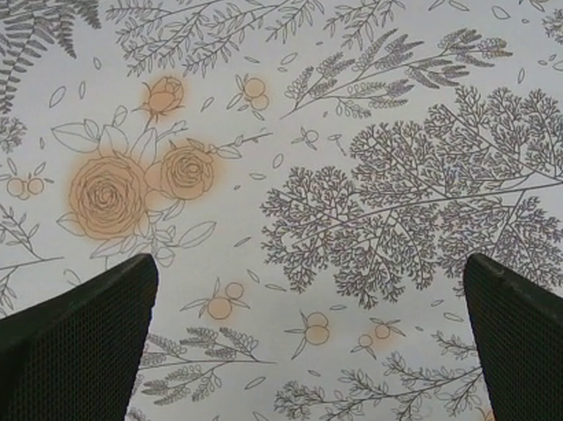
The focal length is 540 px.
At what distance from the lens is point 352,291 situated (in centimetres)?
25.0

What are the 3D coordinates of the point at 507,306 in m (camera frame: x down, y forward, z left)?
(0.021, 0.113, -0.049)

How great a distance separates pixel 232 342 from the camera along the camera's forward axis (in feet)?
0.842

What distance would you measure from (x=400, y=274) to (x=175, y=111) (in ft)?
0.438

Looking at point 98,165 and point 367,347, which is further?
point 98,165

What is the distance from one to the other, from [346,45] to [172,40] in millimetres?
86

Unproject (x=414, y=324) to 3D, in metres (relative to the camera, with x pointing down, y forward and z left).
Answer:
(0.052, 0.246, -0.061)

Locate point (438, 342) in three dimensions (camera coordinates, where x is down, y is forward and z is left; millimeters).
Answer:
(60, 244, -72)

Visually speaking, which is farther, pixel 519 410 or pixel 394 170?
pixel 394 170

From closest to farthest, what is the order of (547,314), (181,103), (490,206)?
(547,314) < (490,206) < (181,103)

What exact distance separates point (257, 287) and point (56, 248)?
10.1cm

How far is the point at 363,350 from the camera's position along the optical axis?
0.248 meters

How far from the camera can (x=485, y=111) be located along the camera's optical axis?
0.246 m

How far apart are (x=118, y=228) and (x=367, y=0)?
16.3 cm

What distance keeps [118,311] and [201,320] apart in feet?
0.456

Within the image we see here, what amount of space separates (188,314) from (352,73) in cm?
13.9

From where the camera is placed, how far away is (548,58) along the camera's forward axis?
0.243m

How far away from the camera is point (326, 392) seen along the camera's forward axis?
0.250 meters

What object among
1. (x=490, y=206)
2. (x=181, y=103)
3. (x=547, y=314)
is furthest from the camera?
(x=181, y=103)

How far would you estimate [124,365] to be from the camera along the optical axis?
0.128 metres

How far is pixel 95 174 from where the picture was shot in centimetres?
27.0

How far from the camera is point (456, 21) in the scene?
249mm

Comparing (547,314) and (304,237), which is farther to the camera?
(304,237)
